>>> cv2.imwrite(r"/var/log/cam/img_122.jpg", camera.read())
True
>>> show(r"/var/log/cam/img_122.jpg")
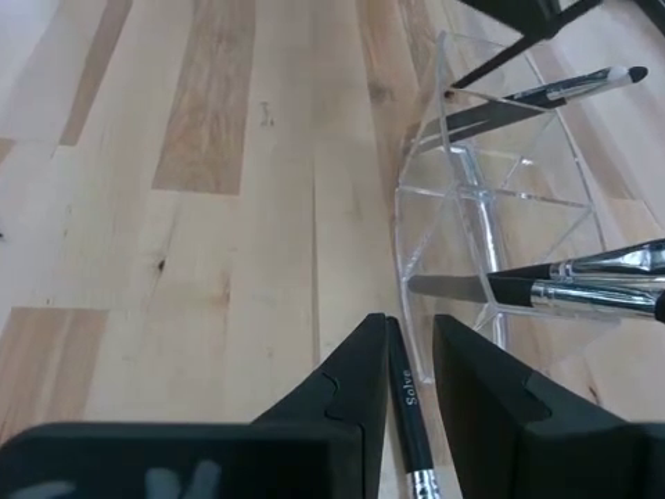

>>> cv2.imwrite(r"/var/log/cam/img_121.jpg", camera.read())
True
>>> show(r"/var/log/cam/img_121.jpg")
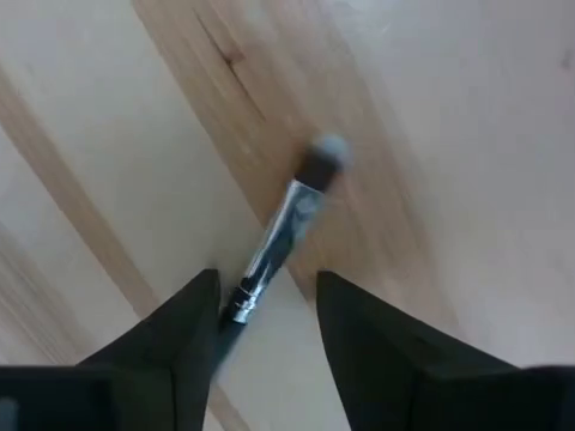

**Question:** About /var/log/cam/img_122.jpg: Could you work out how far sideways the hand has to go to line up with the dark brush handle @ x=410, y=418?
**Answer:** Right 0.9 cm.

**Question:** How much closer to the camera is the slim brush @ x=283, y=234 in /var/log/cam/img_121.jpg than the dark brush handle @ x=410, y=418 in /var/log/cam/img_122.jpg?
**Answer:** 10.4 cm.

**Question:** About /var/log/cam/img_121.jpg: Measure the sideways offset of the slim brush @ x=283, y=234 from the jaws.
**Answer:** Right 0.3 cm.

